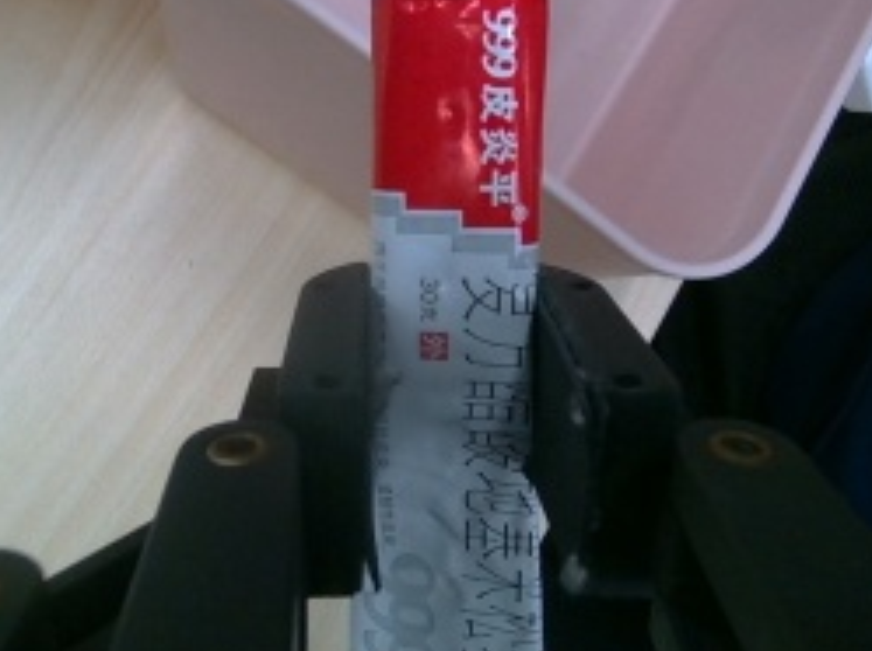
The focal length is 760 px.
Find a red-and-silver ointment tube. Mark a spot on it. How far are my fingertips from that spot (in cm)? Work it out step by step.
Where the fingertips would meet: at (439, 331), depth ~ 11.4 cm
Red-and-silver ointment tube: at (443, 642), depth ~ 9.5 cm
Ahead = object depth - fingertip depth = 9.5 - 11.4 = -1.9 cm
Right of the fingertips ~ -0.1 cm
Down from the fingertips ~ 3.8 cm
Total distance = sqrt(ahead**2 + right**2 + down**2) = sqrt((-1.9)**2 + (-0.1)**2 + 3.8**2) = 4.2 cm
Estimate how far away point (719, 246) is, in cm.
16.7
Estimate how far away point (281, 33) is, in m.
0.16
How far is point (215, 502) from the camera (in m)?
0.06
